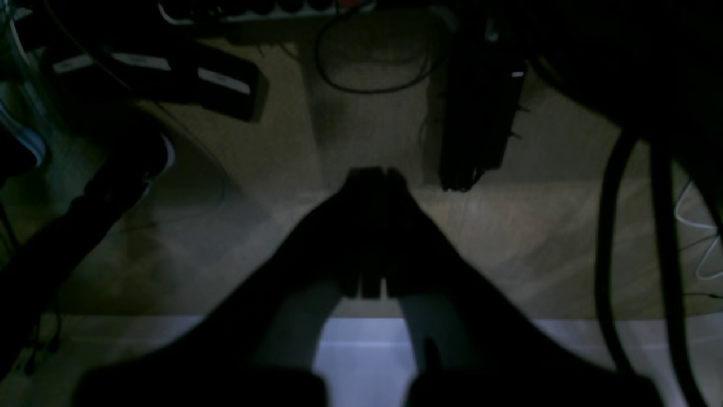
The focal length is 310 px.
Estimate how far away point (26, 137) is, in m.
0.685
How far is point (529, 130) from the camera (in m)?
0.629
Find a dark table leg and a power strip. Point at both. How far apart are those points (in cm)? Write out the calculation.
Dark table leg: at (479, 124), depth ≈ 57.4 cm
Power strip: at (170, 73), depth ≈ 54.0 cm
Difference in the image plane ≈ 56.5 cm
Depth difference = 57.4 - 54.0 = 3.4 cm
Straight-line distance = sqrt(difference in the image plane^2 + depth difference^2) = sqrt(56.5^2 + 3.4^2) = 56.6 cm
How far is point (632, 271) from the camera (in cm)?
91.4
